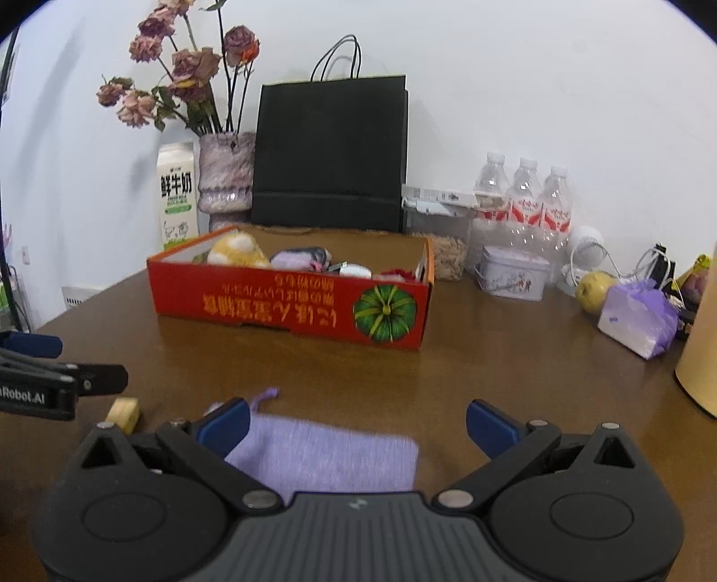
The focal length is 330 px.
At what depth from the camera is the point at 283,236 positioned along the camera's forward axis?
51.9 cm

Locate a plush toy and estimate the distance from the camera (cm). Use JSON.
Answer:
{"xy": [238, 253], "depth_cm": 31.9}

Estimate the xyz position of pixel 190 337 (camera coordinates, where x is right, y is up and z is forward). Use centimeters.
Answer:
(-17.7, -1.6, 31.5)

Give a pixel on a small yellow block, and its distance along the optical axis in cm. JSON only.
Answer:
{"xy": [123, 414], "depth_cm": 18.6}

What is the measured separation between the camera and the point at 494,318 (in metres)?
0.399

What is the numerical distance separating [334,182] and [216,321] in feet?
0.926

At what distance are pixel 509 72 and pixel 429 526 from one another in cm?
67.0

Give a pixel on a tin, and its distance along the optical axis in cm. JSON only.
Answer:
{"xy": [511, 271], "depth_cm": 45.9}

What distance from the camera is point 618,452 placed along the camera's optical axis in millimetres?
65

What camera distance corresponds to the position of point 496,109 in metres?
0.469

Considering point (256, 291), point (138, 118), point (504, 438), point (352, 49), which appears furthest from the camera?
point (352, 49)

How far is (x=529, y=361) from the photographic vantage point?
0.307 m

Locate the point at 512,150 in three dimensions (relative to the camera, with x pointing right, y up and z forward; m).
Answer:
(0.274, 0.310, 0.495)

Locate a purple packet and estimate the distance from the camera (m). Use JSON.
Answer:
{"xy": [637, 320], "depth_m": 0.320}

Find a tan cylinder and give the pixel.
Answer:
[699, 367]

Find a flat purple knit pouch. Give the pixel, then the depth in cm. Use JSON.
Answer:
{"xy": [327, 457], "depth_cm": 18.6}

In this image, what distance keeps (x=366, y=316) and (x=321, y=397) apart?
3.64 inches

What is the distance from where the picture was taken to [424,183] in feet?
1.833

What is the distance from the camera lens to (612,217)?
19.40 inches

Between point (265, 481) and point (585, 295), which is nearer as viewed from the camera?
point (265, 481)

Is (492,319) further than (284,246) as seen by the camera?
No

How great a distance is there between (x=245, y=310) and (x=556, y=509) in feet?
1.068

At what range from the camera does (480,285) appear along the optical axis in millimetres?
504
